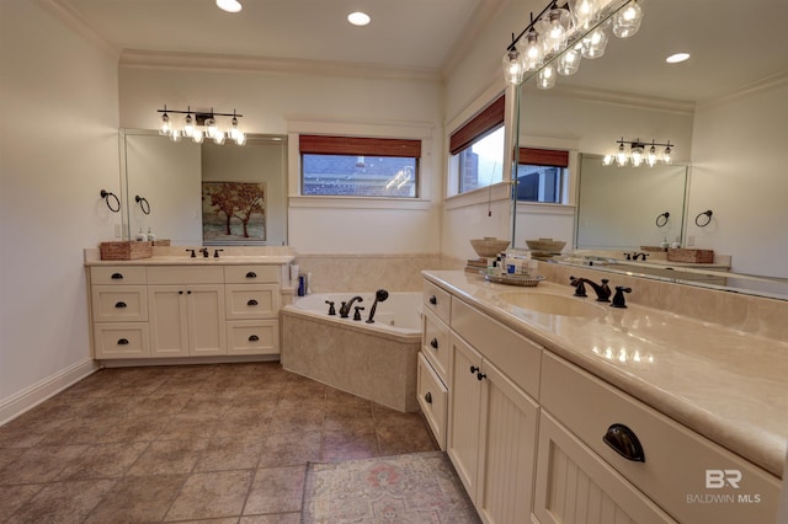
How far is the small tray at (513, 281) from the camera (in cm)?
157.3
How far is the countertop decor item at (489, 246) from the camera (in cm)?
199.7
